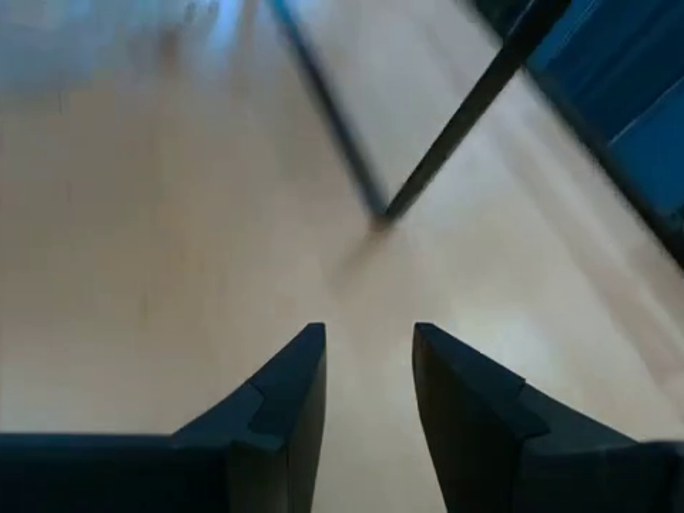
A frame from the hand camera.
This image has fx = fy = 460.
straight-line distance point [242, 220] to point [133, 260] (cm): 4
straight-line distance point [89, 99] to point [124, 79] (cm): 2
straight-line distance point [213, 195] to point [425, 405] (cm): 10
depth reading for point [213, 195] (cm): 16
